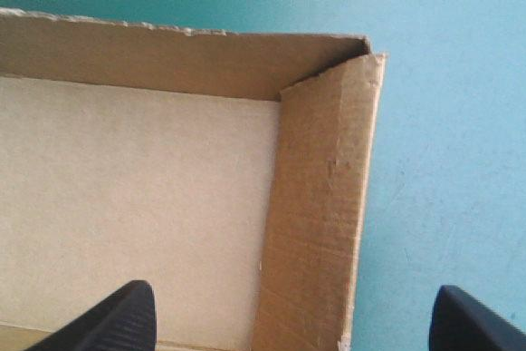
tool tip to the box at pixel column 187, row 160: 20.3 centimetres
